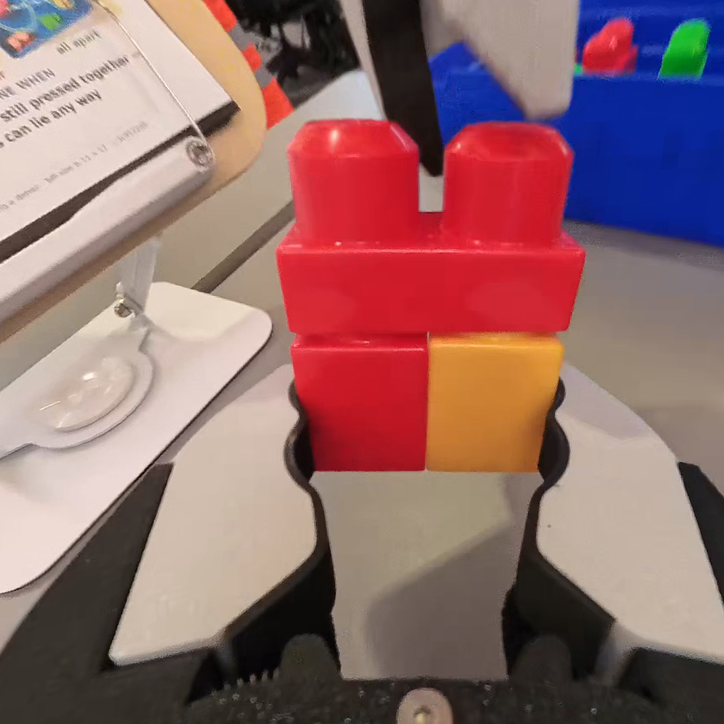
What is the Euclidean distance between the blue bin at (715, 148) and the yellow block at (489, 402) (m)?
0.260 m
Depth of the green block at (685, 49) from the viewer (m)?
0.322 m
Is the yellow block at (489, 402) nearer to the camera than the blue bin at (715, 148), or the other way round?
The yellow block
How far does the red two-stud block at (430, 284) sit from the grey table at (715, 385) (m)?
0.219 m
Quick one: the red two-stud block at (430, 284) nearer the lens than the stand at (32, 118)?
Yep
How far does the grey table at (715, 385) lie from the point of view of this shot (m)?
0.222 m
